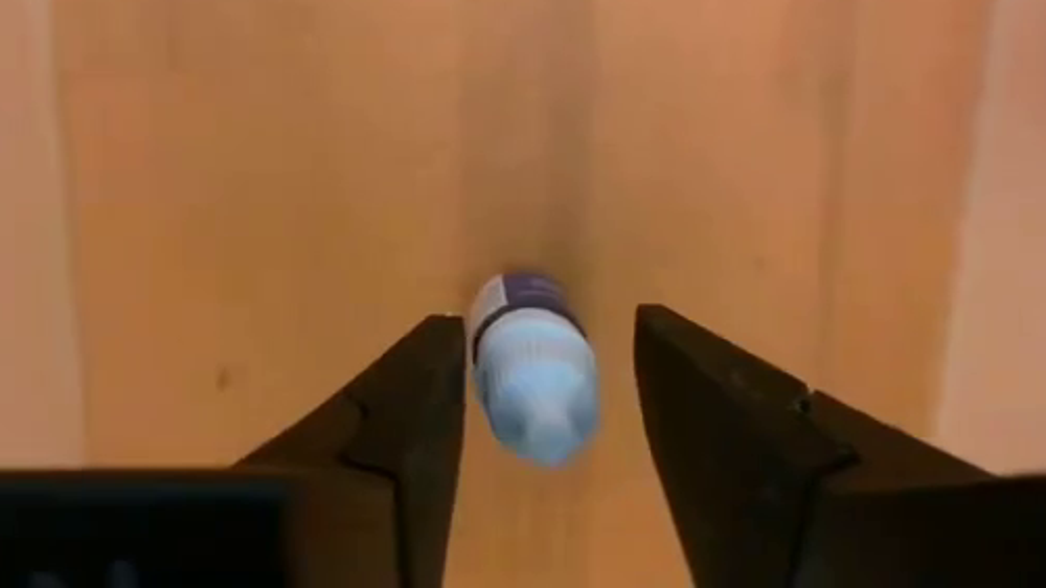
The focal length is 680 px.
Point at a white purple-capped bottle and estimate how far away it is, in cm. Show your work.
Position in the image: (536, 379)
Opposite edges: (476, 378), (594, 360)
Size in the image = √((594 − 476)² + (378 − 360)²) = 119 px
Actual size ≈ 1.7 cm
Depth = focal length × actual size / size in the image = 680 × 1.7 / 119 = 9.7 cm
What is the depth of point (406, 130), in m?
0.114
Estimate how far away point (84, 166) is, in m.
0.113
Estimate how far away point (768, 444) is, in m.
0.066
